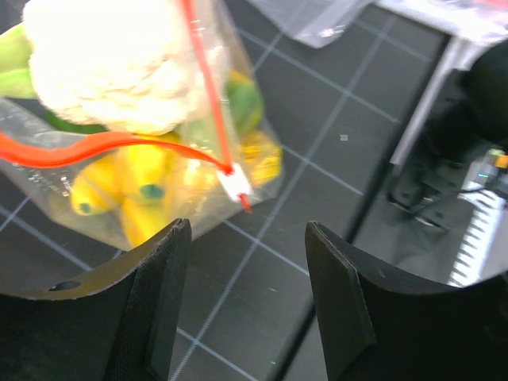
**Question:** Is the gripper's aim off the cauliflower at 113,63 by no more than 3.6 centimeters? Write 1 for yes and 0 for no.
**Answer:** 0

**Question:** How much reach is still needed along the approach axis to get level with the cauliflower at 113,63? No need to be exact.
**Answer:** roughly 7 centimeters

